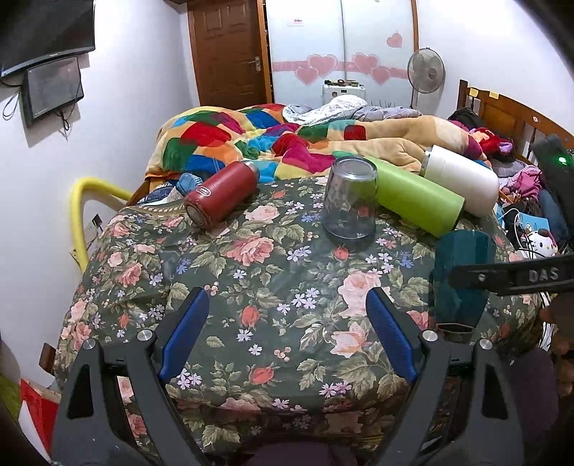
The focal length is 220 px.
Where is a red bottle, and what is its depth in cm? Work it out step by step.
Position in the image: (220, 195)
Opposite edges: (211, 176), (236, 208)
Apparent span = √((236 − 211)² + (208 − 176)²) = 41 px
Physical span ≈ 5.8 cm
Distance from the camera = focal length × physical span ÷ apparent span = 220 × 5.8 ÷ 41 = 31.1 cm
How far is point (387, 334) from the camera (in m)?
0.082
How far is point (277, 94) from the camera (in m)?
1.805
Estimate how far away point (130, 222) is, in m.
0.433
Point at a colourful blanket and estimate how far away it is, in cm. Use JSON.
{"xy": [251, 140], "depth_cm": 79.0}
